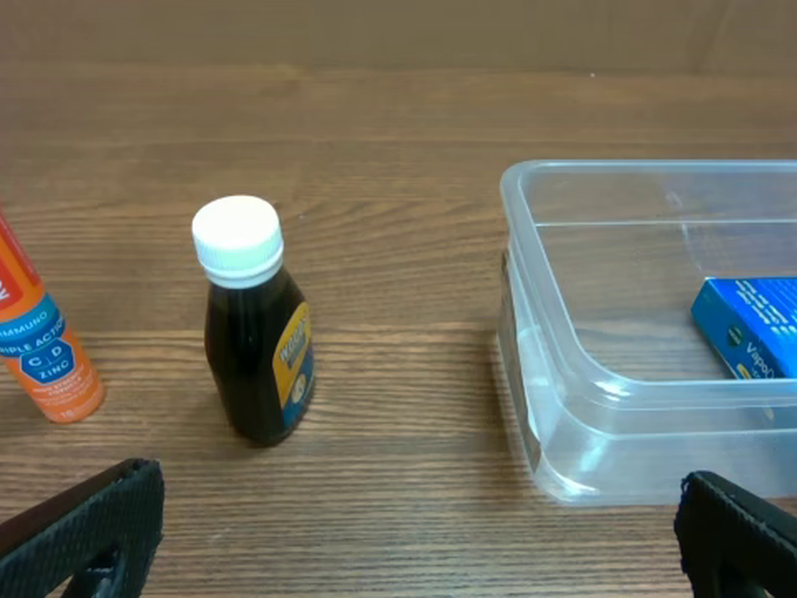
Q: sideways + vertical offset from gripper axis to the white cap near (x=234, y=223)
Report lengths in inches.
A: 2.4 inches to the left, then 0.6 inches up
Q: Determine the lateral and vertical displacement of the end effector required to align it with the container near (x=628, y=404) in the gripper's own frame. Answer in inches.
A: 2.6 inches to the right, then 1.2 inches down
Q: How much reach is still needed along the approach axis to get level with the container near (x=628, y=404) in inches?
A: Approx. 2.5 inches
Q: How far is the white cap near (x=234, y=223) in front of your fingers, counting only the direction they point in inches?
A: Approx. 4.2 inches
